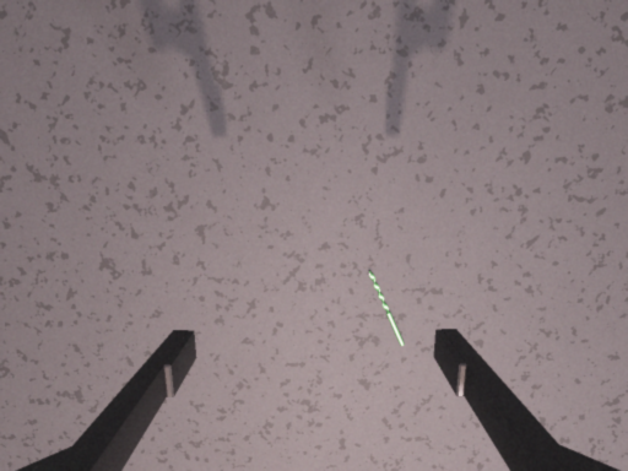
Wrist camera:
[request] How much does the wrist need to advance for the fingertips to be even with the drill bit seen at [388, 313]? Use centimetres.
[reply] around 11.6 centimetres
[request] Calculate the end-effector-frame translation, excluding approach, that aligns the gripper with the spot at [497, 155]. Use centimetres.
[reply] 11.5 centimetres to the right, 6.4 centimetres up
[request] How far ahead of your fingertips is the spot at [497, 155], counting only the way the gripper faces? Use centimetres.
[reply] around 11.8 centimetres
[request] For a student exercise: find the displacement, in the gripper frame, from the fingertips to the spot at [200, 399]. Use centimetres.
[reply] 8.4 centimetres to the left, 11.1 centimetres down, 11.9 centimetres forward
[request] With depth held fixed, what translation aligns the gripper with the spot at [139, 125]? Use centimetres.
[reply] 10.9 centimetres to the left, 8.2 centimetres up
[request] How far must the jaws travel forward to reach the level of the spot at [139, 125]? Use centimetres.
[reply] around 11.8 centimetres
